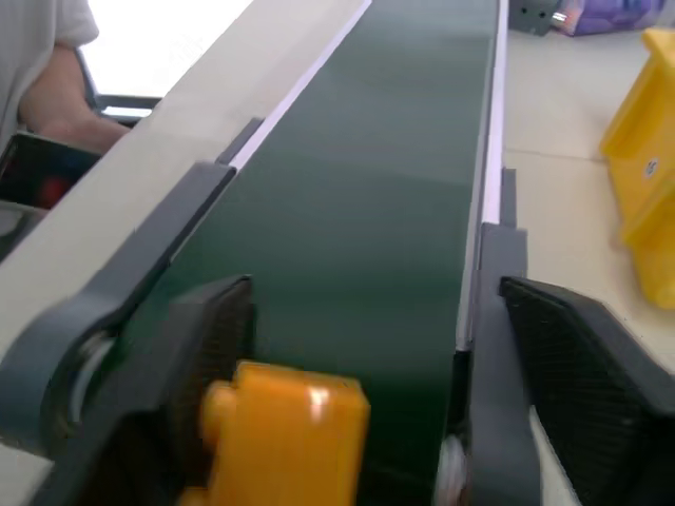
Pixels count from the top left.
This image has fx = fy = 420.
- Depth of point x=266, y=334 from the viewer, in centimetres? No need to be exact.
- 10 cm
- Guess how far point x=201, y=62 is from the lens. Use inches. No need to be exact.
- 14 in
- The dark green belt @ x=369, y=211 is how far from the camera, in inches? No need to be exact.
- 5 in
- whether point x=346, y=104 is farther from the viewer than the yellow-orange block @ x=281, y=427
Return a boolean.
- true
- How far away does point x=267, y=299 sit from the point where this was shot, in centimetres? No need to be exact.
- 11 cm
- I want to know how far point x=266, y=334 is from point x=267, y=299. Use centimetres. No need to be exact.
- 1 cm
